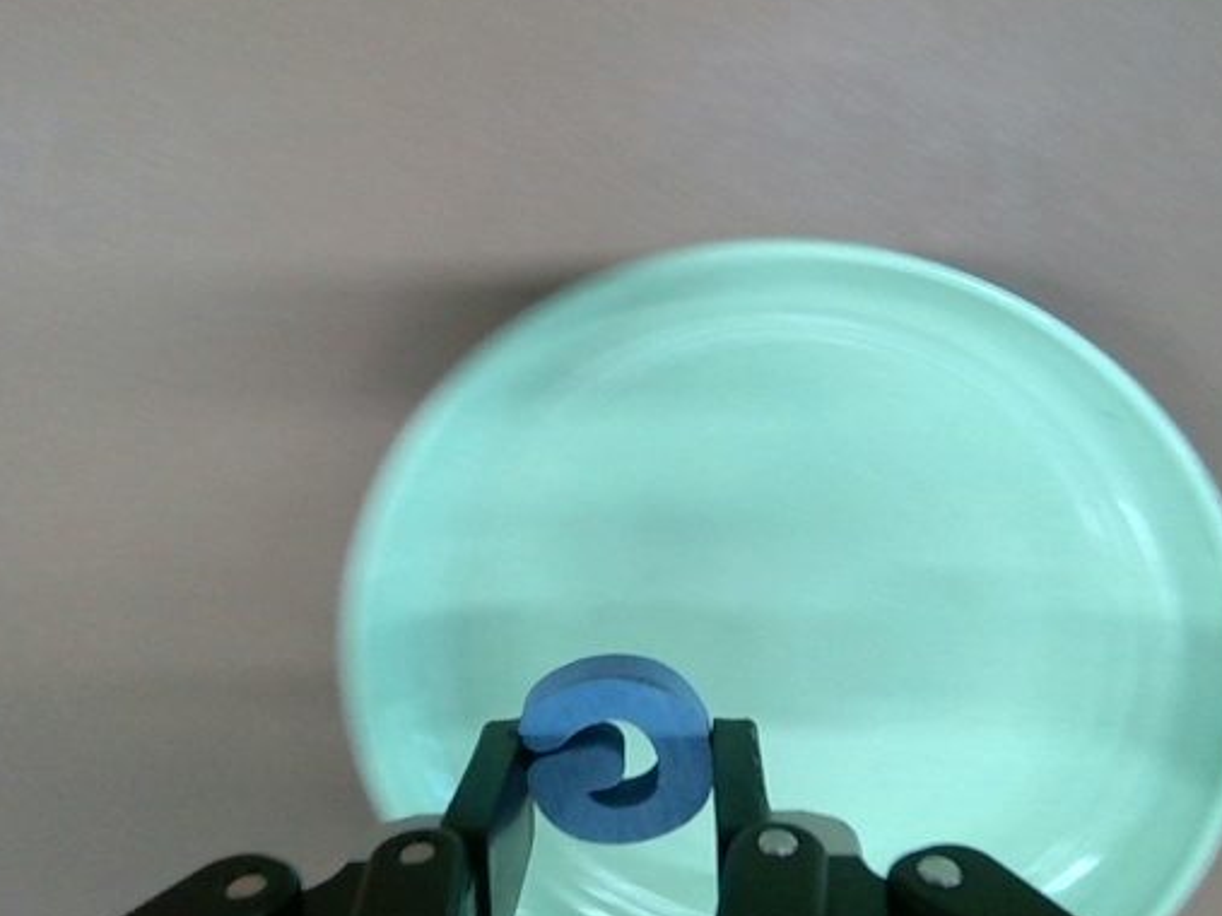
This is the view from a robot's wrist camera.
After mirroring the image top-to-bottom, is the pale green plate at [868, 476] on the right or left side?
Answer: right
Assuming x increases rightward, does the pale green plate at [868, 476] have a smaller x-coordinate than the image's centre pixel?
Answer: no
